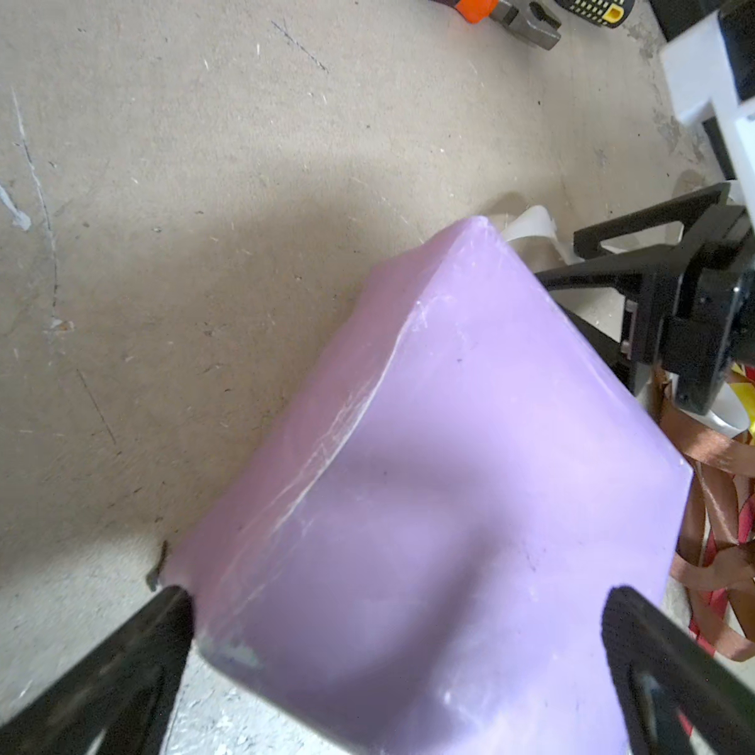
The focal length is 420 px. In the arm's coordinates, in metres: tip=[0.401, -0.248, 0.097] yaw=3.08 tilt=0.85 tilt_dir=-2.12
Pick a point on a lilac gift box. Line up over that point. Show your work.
Lilac gift box: pixel (445, 491)
Where the gripper would land: (305, 562)
Error right in the picture ≈ 0.017 m
Error up in the picture ≈ 0.024 m
Picture right, in the arm's axes = (cos(yaw), sin(yaw)) = (cos(3.08), sin(3.08)) = (-0.998, 0.062)
Picture up, in the arm's axes = (-sin(yaw), cos(yaw)) = (-0.062, -0.998)
Move = error right * picture right + error up * picture up = 0.017 * (-0.998, 0.062) + 0.024 * (-0.062, -0.998) = (-0.018, -0.023) m
Goal = tip + move = (0.401, -0.248) + (-0.018, -0.023) = (0.383, -0.271) m
Distance to move = sqrt((-0.018)^2 + (-0.023)^2) = 0.029 m
Already lined up (within 0.02 m)? 0.029 >= 0.02, so no
